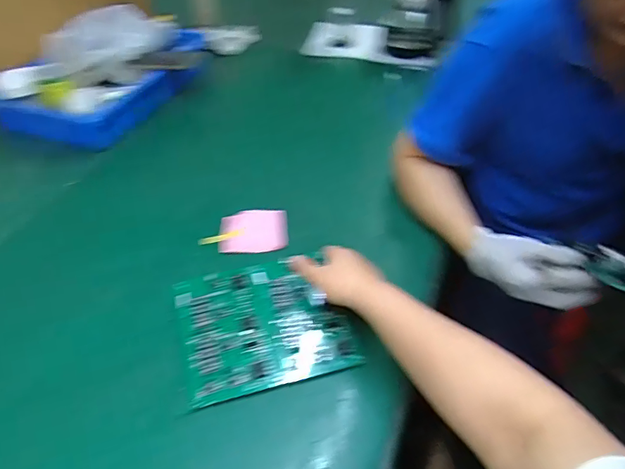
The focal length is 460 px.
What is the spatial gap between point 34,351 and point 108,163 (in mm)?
392

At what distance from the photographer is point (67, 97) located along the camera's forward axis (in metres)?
0.866

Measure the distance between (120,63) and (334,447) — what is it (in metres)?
0.907

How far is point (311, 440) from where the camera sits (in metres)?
0.493

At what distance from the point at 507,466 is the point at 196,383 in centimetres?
32.3

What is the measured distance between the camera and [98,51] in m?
0.990

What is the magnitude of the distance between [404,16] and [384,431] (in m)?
1.077

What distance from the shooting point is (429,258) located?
660mm

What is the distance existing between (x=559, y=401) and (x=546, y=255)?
0.807ft

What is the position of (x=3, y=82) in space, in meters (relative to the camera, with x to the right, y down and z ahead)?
(-0.595, -0.292, 0.869)

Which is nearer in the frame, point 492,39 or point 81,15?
point 492,39

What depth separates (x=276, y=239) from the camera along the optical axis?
0.698 m

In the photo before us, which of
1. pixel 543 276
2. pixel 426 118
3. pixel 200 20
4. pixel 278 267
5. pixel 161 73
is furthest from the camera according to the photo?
pixel 200 20

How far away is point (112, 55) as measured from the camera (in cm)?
99.3

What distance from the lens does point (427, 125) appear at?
699 millimetres

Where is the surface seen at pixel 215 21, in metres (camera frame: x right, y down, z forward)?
(-0.291, -0.638, 1.370)

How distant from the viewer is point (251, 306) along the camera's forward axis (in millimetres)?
580

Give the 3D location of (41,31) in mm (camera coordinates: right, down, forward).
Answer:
(-593, -444, 991)

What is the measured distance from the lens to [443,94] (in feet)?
2.252

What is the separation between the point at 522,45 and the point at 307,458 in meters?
0.593

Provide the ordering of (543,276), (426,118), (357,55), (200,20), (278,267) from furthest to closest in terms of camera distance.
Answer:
(200,20), (357,55), (426,118), (278,267), (543,276)

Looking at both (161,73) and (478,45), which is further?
(161,73)

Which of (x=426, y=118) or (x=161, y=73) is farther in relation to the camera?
(x=161, y=73)
